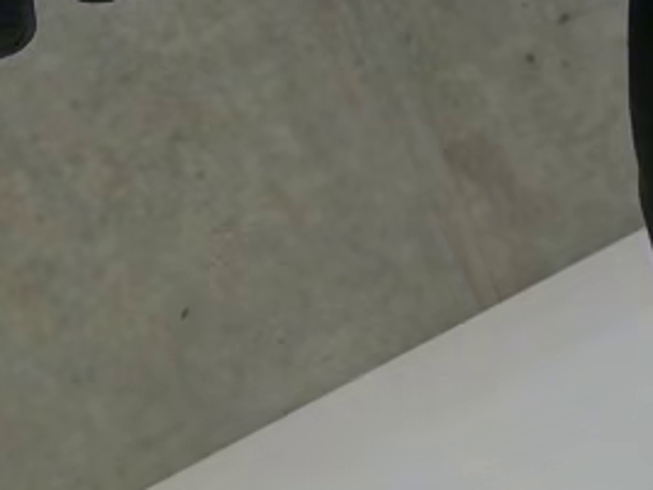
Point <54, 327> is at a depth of 0.653m.
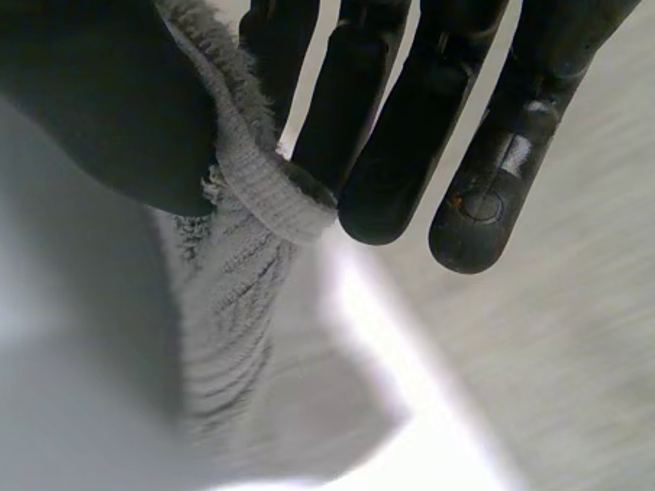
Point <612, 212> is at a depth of 0.574m.
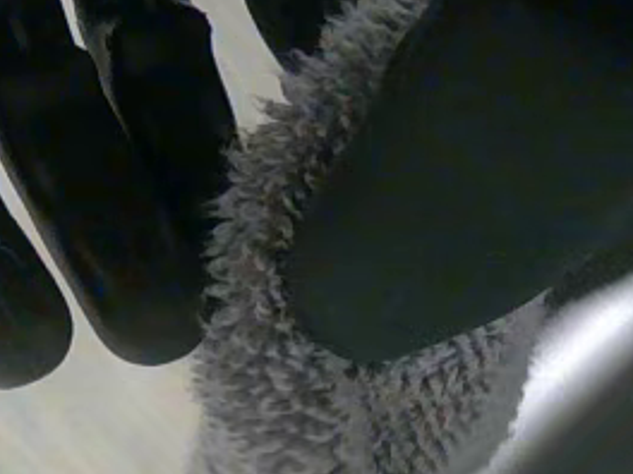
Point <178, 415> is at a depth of 0.606m.
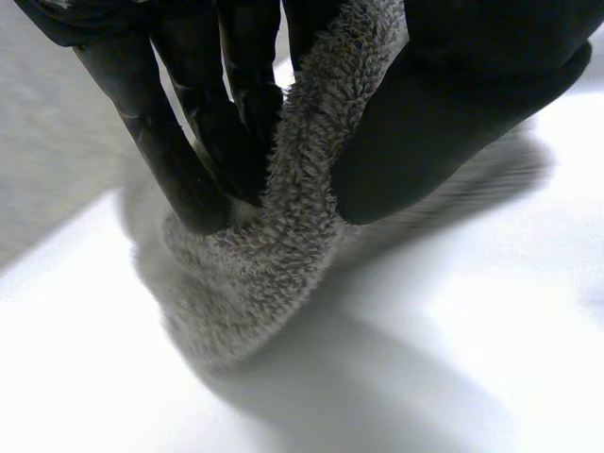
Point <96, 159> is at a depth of 0.611m.
